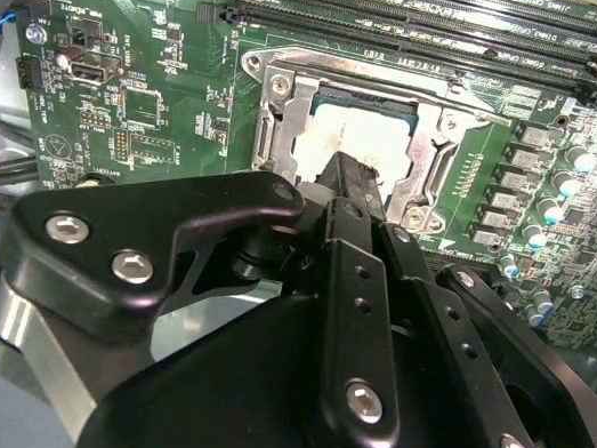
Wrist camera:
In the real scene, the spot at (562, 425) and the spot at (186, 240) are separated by 0.080 m, point to point.
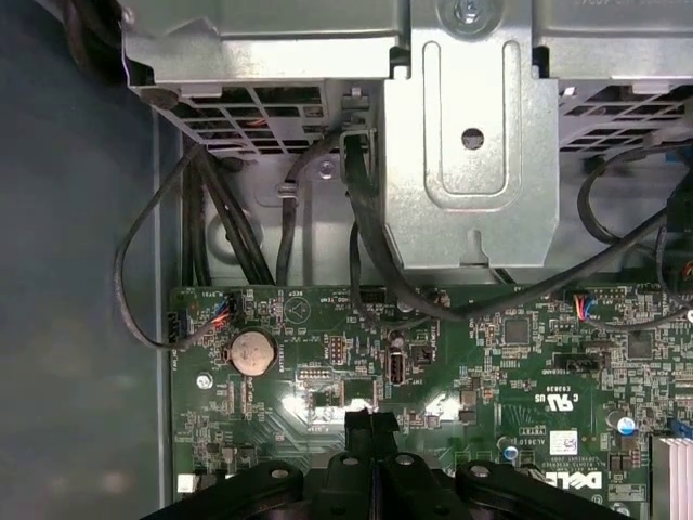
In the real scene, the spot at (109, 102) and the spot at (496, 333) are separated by 0.189 m, point to point.
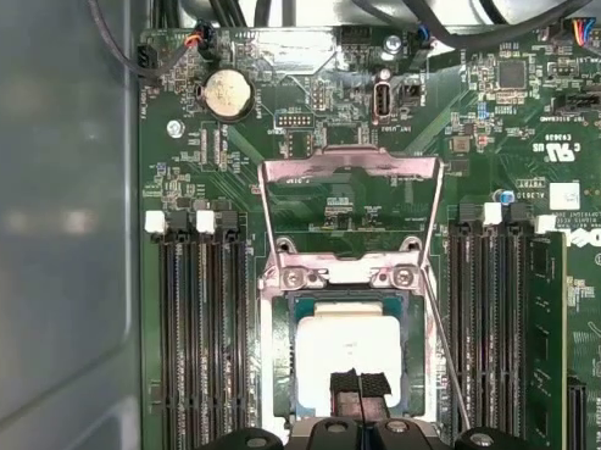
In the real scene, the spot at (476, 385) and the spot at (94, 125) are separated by 0.188 m, point to point.
